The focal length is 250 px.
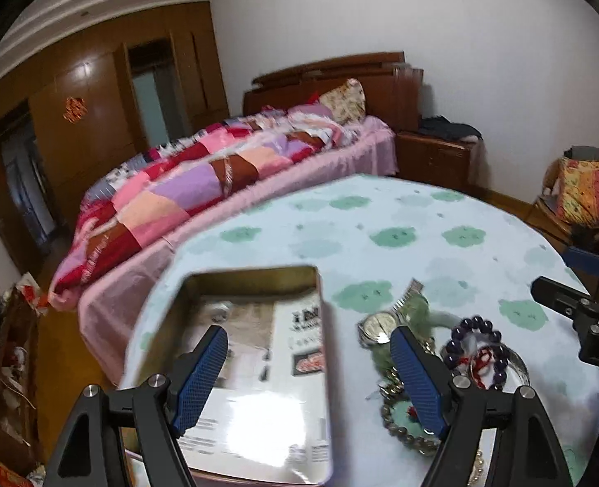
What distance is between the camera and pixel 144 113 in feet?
9.857

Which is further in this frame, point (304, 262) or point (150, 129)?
point (150, 129)

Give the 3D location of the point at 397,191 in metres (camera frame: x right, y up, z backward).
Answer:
(0.180, 0.097, -0.438)

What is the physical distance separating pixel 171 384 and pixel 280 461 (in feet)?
0.418

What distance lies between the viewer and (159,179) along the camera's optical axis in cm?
95.0

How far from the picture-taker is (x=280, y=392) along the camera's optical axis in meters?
0.183

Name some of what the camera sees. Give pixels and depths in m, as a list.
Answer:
- open tin (260, 373): 0.202 m
- counter (408, 233): 0.340 m
- watch (377, 326): 0.215 m

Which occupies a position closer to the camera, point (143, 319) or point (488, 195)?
point (143, 319)

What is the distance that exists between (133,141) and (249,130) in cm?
215.9

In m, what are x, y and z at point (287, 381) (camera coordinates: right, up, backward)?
(-0.011, -0.116, -0.191)

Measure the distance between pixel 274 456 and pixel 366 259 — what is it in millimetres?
246

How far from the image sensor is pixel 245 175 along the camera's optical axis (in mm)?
1006

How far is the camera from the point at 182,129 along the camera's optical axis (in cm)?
300.9

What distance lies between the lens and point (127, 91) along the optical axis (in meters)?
2.055

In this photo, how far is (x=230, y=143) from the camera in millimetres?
1242

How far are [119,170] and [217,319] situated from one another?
2005mm

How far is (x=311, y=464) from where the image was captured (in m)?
0.126

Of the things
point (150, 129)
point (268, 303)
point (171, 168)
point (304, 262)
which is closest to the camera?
point (268, 303)
